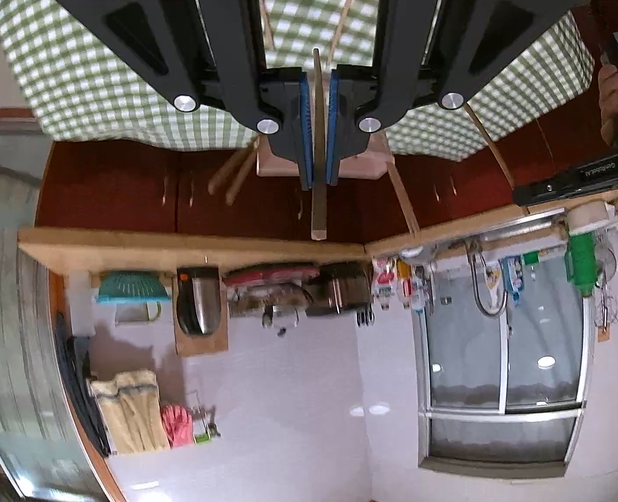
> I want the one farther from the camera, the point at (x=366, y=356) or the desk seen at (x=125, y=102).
point at (x=366, y=356)
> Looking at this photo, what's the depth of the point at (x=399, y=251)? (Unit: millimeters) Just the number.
1061
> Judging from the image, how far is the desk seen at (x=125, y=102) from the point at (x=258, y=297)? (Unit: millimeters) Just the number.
793
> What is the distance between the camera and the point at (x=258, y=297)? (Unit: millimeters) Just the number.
974
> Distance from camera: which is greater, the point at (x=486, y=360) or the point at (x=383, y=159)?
point at (x=486, y=360)
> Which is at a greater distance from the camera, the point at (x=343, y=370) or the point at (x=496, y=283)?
point at (x=343, y=370)
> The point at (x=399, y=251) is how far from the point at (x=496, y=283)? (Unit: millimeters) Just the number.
636
